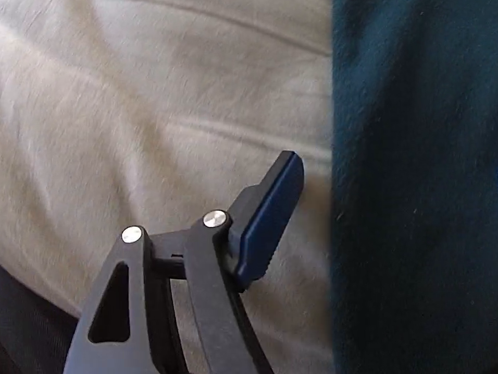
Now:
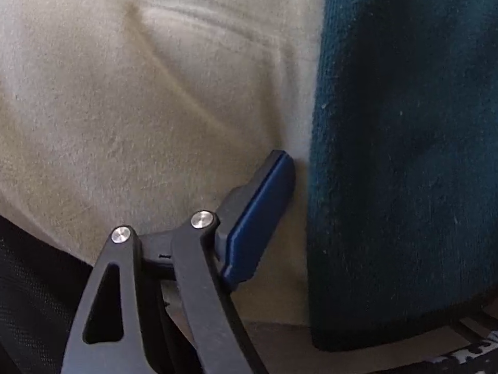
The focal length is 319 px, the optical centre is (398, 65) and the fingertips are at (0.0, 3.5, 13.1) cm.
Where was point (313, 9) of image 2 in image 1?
[323, 114]
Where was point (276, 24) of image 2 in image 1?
[288, 134]
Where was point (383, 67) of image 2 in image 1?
[394, 171]
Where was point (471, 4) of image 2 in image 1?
[480, 86]
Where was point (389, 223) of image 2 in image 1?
[408, 313]
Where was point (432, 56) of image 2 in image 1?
[441, 151]
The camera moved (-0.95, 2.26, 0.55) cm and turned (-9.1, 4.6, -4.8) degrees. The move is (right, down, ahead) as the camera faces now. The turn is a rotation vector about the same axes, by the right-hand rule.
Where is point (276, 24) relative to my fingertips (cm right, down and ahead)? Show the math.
Same point in image 1: (288, 134)
Lens distortion: too large to triangulate
Depth ≈ 12.2 cm
Right of the camera ≈ -4.9 cm
Down from the camera ≈ -1.7 cm
Offset = (right, down, depth) − fingertips = (-4.9, -1.7, 12.2) − (0.0, 3.5, 13.1) = (-4.9, -5.2, -0.9) cm
Between the fingers? no
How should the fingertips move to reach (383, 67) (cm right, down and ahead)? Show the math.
Same point in image 1: (394, 171)
Lens distortion: small
Without the rotation = (394, 171) rotated by (9.1, -4.6, 4.8) degrees = (362, 116)
Disparity in y = 116 − 67 = 49 px
Pixels from centre = 116 − 65 = 51 px
Depth = (focal length × move down − pixels from centre × move ahead) / disparity = (319 × 2.26 − 51 × 0.55) / 49 = (720.94 − 28.05) / 49 = 692.89 / 49 = 14.1 cm
Right of the camera = (x − centre x) × depth / focal length = (383 − 398) × 14.1 / 319 = -0.7 cm
Down from the camera = (y − centre y) × depth / focal length = (67 − 65) × 14.1 / 319 = 0.1 cm
Offset = (right, down, depth) − fingertips = (-0.7, 0.1, 14.1) − (0.0, 3.5, 13.1) = (-0.7, -3.4, 1.0) cm
Between the fingers? no
